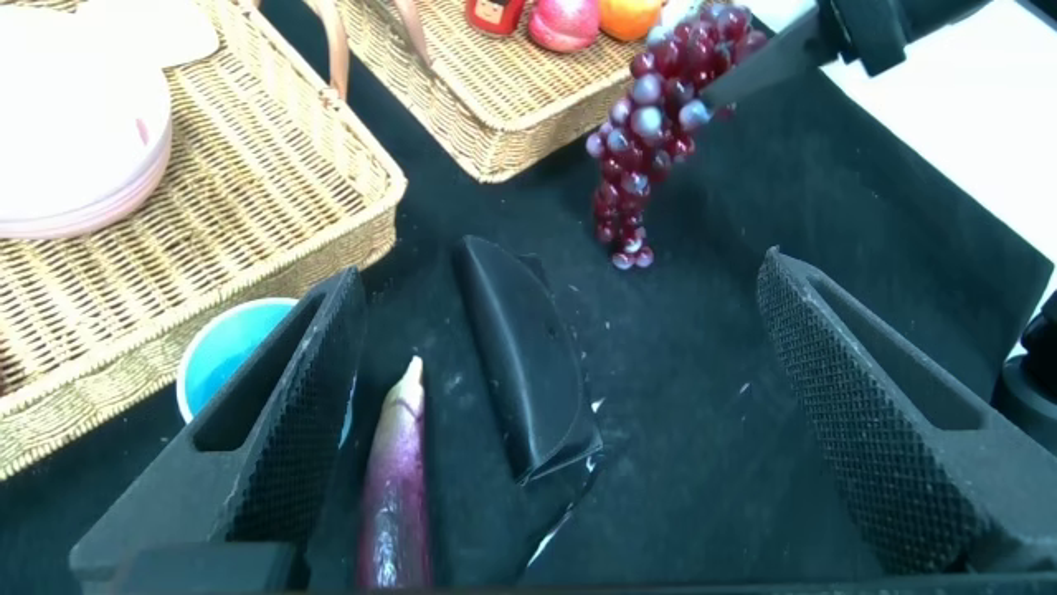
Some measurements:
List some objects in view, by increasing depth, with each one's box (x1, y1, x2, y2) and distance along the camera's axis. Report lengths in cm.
black plastic object: [69, 269, 367, 590], 7.0 cm
black plastic object: [758, 248, 1057, 574], 7.5 cm
blue cup: [177, 298, 297, 423], 26.6 cm
purple eggplant: [357, 357, 433, 588], 28.2 cm
black plastic object: [454, 236, 601, 483], 34.5 cm
wicker basket: [0, 0, 406, 479], 40.0 cm
black plastic object: [993, 293, 1057, 455], 49.5 cm
wicker basket: [339, 0, 641, 183], 50.7 cm

